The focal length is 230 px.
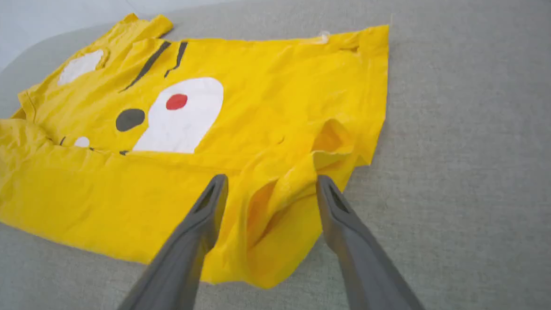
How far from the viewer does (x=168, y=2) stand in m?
0.526

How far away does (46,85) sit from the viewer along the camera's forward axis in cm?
30.8

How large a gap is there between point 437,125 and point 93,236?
28.3 cm

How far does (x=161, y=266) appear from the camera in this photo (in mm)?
63

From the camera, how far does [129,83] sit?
0.268 metres

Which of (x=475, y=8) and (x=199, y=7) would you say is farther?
(x=199, y=7)

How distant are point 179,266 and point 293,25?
0.283 meters

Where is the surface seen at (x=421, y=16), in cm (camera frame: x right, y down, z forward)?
(15.7, -14.9, 24.2)

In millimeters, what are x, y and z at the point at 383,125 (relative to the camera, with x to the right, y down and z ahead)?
(83, -22, 179)

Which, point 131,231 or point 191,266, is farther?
point 131,231

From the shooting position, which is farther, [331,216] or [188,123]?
[188,123]

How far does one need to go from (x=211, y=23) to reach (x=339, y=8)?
17.1 cm

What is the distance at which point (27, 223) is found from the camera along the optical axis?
0.204 metres

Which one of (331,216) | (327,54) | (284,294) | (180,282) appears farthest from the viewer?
(327,54)

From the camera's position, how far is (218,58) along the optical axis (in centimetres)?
25.5

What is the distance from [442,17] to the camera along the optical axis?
23.6 cm

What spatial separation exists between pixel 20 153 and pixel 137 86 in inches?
5.78

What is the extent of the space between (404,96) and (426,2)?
0.159 m

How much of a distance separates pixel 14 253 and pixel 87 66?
0.243m

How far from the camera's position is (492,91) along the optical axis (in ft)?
0.584

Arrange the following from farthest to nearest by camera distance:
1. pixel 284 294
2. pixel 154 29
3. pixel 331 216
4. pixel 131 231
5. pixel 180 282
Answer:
pixel 154 29 → pixel 131 231 → pixel 284 294 → pixel 331 216 → pixel 180 282

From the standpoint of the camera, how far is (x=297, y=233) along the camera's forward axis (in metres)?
0.138

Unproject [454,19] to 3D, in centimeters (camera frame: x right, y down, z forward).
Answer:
(18.4, -13.9, 23.1)
